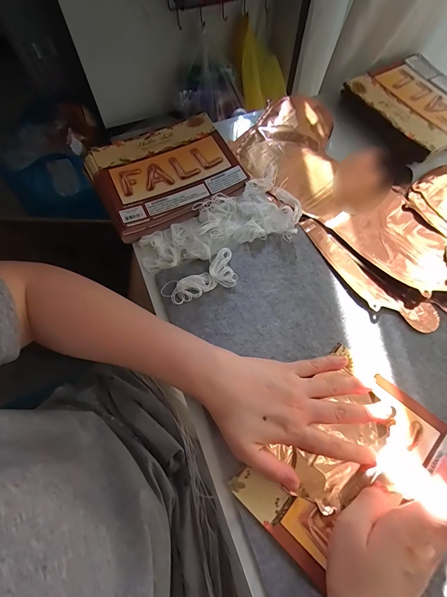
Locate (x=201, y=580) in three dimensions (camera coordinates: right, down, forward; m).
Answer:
(-0.029, 0.378, 0.396)

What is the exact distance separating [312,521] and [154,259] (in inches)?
13.18

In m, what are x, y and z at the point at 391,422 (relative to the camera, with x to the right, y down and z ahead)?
(0.174, 0.128, 0.306)

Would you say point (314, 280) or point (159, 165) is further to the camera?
point (159, 165)

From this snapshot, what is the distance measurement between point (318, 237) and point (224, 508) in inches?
13.43

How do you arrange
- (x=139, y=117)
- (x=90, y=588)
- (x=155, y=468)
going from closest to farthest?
(x=90, y=588), (x=155, y=468), (x=139, y=117)

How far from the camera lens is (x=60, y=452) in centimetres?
29.2

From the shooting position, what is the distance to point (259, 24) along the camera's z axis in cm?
88.4

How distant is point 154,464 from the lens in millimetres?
453

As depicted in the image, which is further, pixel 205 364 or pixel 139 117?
pixel 139 117

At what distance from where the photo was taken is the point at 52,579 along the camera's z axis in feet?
0.645

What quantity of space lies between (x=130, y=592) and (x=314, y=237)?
1.453 feet

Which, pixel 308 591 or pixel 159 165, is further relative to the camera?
pixel 159 165

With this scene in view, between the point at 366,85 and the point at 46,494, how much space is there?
689 mm

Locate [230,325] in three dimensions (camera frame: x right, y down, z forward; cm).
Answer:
(0.8, 3.2, 35.4)

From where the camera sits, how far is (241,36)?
86.9 cm

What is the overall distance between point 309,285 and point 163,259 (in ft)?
0.642

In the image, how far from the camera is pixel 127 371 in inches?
20.05

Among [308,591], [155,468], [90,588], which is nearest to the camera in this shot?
[90,588]

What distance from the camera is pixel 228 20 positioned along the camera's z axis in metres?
0.835

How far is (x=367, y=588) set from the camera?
212mm

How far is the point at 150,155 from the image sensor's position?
46.1cm

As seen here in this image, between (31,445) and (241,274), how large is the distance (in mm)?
282
